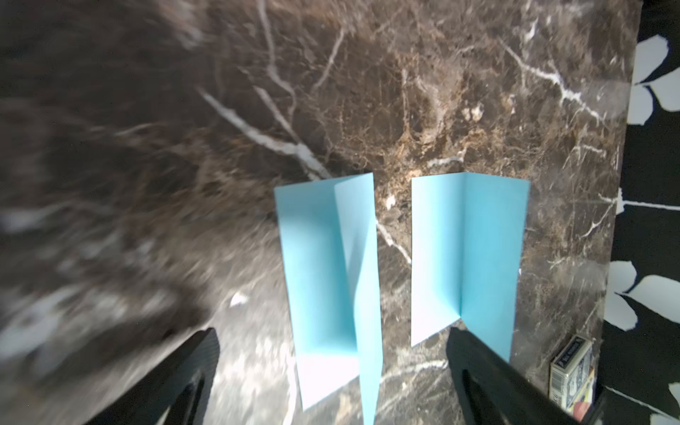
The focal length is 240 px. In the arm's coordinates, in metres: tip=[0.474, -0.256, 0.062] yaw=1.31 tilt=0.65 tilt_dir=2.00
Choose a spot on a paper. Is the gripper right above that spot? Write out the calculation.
Paper: at (327, 210)
Spot straight below the gripper: (298, 302)
Gap right in the picture ≈ 0.016 m
Gap up in the picture ≈ 0.046 m
Picture right, in the arm's axes = (cos(yaw), sin(yaw)) = (cos(1.31), sin(1.31)) = (0.258, 0.966)
Picture up, in the arm's axes = (-sin(yaw), cos(yaw)) = (-0.966, 0.258)
Move = gap right × picture right + gap up × picture up = 0.016 × (0.258, 0.966) + 0.046 × (-0.966, 0.258) = (-0.040, 0.027) m
Goal = tip + move = (0.474, -0.256) + (-0.040, 0.027) = (0.434, -0.229) m
Distance to move = √((-0.040)² + 0.027²) = 0.048 m
Lined up (within 0.02 m)? 0.048 ≥ 0.02, so no
